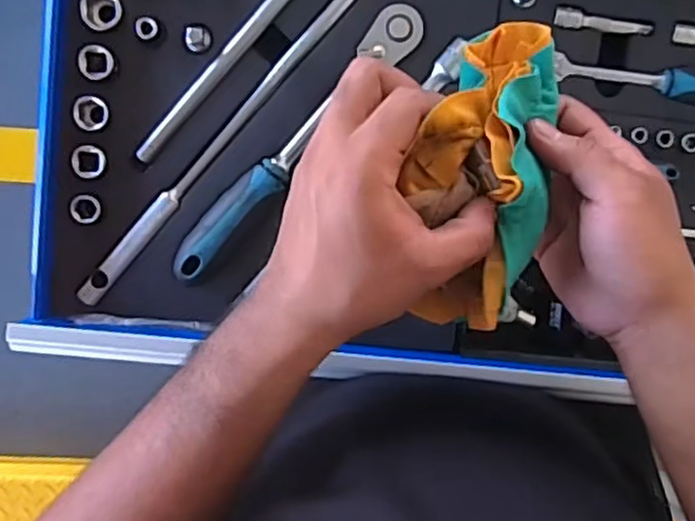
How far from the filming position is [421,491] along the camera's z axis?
0.999ft

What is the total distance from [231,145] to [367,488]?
26.3cm

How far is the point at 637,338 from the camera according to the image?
346 mm

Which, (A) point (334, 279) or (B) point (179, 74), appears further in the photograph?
(B) point (179, 74)

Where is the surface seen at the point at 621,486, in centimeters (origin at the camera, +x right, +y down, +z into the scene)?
(14.0, 11.5, 34.2)

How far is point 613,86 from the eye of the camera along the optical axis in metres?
0.48

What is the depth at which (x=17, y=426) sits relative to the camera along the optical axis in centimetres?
142.1

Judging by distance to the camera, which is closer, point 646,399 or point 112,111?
point 646,399

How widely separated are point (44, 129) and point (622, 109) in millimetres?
396

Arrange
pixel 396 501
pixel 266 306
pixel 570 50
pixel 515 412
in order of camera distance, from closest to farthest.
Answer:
pixel 396 501 < pixel 266 306 < pixel 515 412 < pixel 570 50

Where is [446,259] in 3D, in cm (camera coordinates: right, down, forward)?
(4.7, 0.0, 31.9)

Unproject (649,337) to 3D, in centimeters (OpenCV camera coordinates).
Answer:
(15.4, 3.9, 34.0)

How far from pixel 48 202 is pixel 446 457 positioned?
0.31 m

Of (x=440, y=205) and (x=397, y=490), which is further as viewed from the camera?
(x=440, y=205)

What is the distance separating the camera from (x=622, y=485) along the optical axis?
1.125ft

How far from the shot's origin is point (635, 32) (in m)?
0.48

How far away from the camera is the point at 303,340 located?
0.33 meters

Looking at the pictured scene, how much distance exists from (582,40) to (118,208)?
347 mm

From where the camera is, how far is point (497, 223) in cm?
33.5

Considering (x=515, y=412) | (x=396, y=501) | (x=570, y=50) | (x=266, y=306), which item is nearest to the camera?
(x=396, y=501)

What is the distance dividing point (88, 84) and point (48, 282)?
0.14m

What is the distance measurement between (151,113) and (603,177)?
302 mm

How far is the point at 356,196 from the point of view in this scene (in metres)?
0.30
